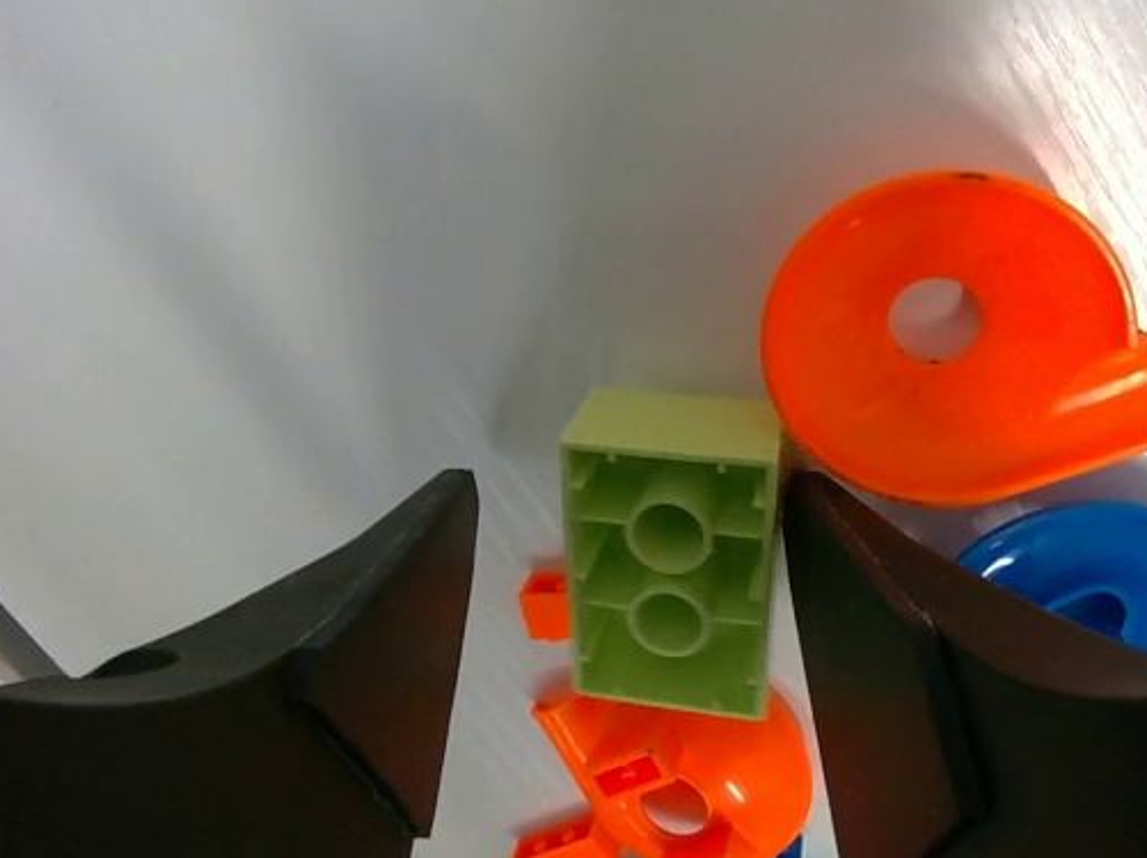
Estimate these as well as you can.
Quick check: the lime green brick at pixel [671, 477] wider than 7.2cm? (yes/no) No
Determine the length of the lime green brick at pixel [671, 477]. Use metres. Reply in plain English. In real life, the lime green brick at pixel [671, 477] is about 0.049m long.
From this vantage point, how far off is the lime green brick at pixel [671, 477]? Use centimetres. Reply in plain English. The depth of the lime green brick at pixel [671, 477] is 13.1cm.
